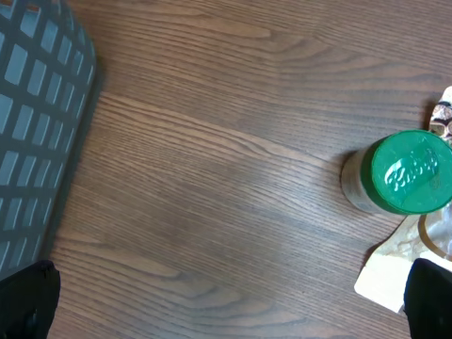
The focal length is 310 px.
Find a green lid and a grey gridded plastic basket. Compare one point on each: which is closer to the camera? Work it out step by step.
Green lid: at (411, 164), depth ≈ 23.1 cm
Grey gridded plastic basket: at (10, 76), depth ≈ 20.4 cm
Compare the depths: 20.4 < 23.1
Answer: grey gridded plastic basket
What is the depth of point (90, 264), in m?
0.332
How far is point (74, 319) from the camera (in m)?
0.327
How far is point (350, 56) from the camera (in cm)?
33.2
